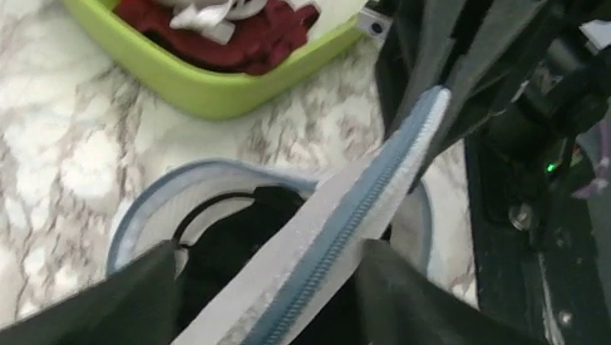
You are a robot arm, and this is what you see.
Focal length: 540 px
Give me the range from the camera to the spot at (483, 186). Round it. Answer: That's 52 cm.
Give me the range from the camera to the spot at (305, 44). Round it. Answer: That's 47 cm.
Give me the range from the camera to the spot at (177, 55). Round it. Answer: That's 46 cm.
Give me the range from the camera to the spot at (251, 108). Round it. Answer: That's 50 cm.
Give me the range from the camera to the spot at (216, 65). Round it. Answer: That's 44 cm.
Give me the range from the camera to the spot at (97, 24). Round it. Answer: That's 45 cm.
